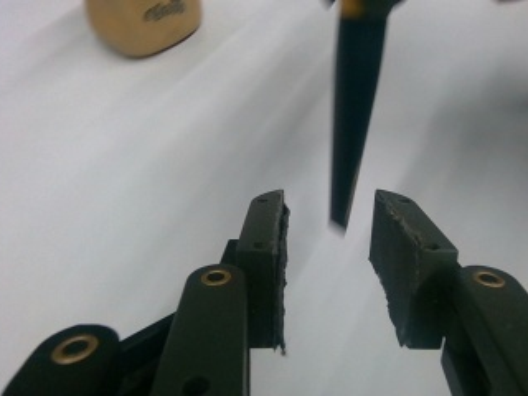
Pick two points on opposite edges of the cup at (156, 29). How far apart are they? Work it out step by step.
True size: about 7.3 cm
Edges: (94, 29), (195, 29)
Size in pixels = 195 - 94 = 101 px
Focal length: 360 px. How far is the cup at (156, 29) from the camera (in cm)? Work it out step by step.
Distance = focal length * true size / size in pixels = 360 * 7.3 / 101 = 26.0 cm
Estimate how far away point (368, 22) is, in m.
0.11
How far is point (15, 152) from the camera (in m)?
0.23
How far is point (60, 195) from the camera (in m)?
0.21
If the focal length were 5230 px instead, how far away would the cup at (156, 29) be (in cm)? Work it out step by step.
Distance = focal length * true size / size in pixels = 5230 * 7.3 / 101 = 378.0 cm
